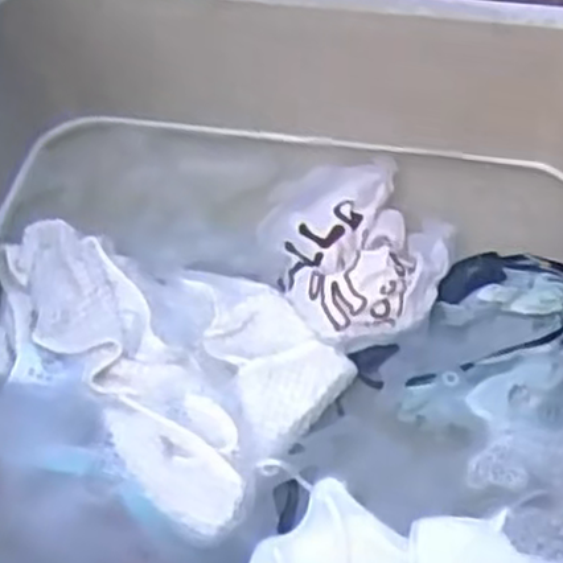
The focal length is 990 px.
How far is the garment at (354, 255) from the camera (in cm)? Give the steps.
Opposite edges: (314, 169), (408, 330)
Physical span ≈ 15.4 cm
Span in pixels = √((408 − 314)² + (330 − 169)²) = 186 px
Distance = focal length × physical span / span in pixels = 990 × 15.4 / 186 = 82.0 cm
